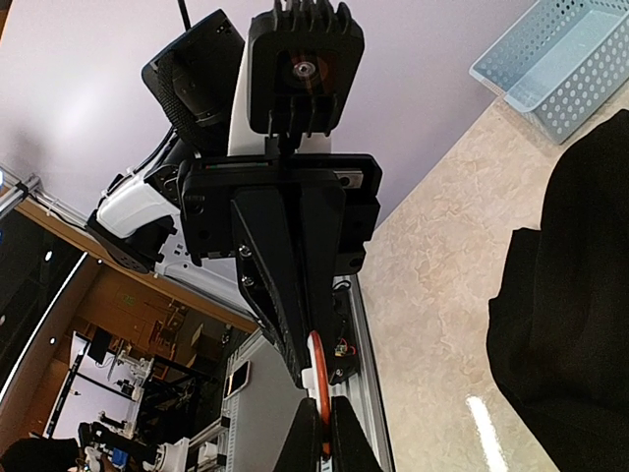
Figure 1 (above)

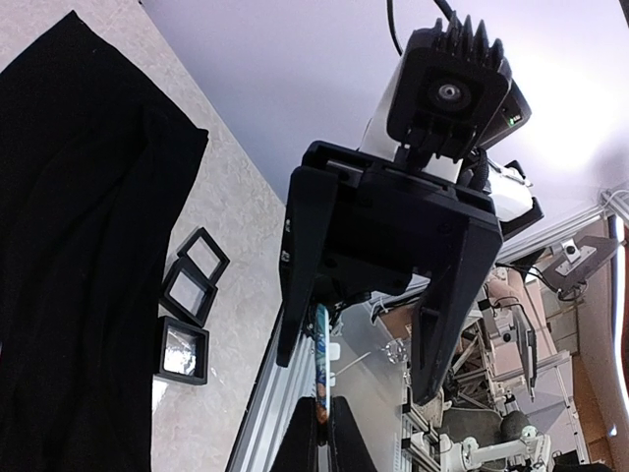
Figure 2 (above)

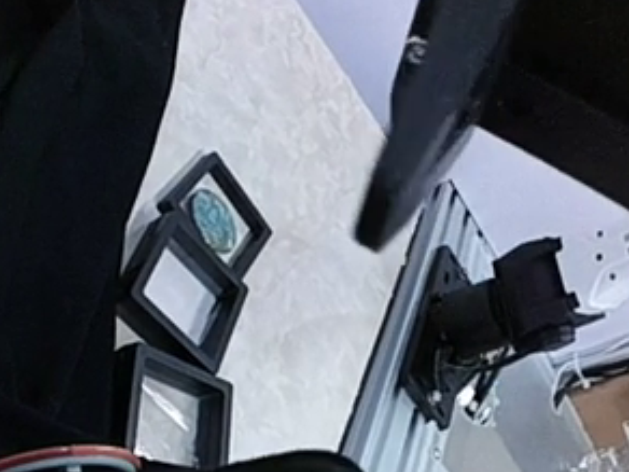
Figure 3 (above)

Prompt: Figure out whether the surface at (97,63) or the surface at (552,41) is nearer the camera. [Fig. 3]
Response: the surface at (552,41)

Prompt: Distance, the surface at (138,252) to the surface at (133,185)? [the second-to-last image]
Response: about 3.6 in

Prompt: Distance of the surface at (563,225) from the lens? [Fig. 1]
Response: about 8.2 in

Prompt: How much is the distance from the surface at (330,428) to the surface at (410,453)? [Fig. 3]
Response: about 3.9 in

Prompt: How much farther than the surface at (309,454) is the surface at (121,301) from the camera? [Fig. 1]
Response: about 175.2 in

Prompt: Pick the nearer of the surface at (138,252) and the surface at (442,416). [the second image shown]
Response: the surface at (138,252)

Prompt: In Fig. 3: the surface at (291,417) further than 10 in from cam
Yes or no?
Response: yes

